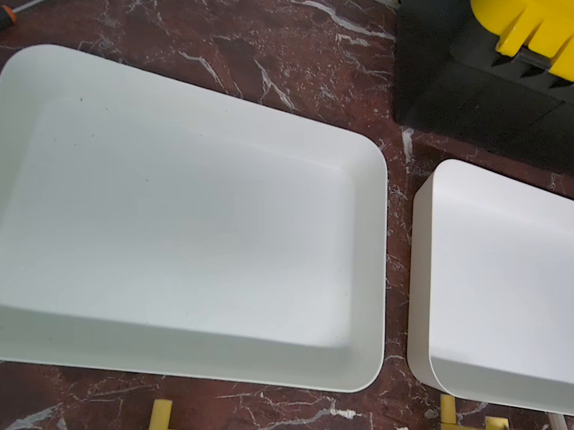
farther target (point <464, 33>, point <539, 360>): point <539, 360>
point <390, 229> depth value (inches): 13.3
depth reading for point <395, 272> (inches): 12.8
real distance point <107, 310> to point <390, 229> (inches): 9.3
farther from viewpoint point <539, 307> vs point <146, 330>: point <539, 307>
point <107, 310> depth from viewpoint (inches): 10.0
